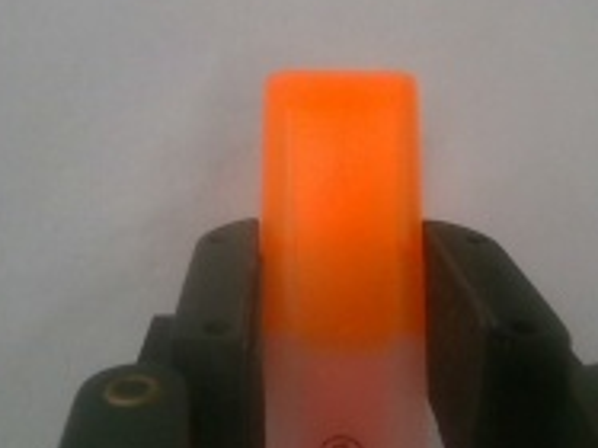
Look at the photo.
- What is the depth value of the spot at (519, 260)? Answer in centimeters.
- about 13.1 cm
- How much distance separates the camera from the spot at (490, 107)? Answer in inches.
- about 5.5 in
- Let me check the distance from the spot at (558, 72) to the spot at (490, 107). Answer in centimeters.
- about 1.7 cm
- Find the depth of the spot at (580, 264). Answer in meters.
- about 0.133 m
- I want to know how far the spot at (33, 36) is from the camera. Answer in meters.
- about 0.135 m
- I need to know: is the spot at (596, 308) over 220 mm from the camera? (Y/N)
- N
